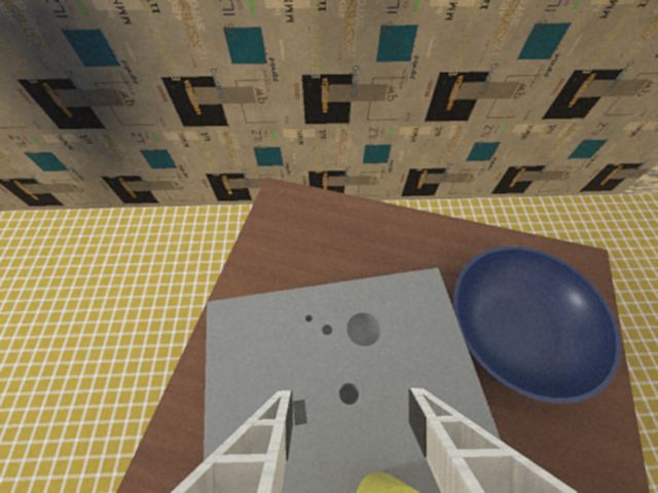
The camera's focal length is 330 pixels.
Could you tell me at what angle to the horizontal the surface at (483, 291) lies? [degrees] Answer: 28
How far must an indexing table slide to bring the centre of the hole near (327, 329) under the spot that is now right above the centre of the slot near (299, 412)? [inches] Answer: 2.0
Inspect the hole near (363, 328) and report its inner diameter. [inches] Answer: 0.9
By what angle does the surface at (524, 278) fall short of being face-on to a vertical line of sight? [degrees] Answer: 40
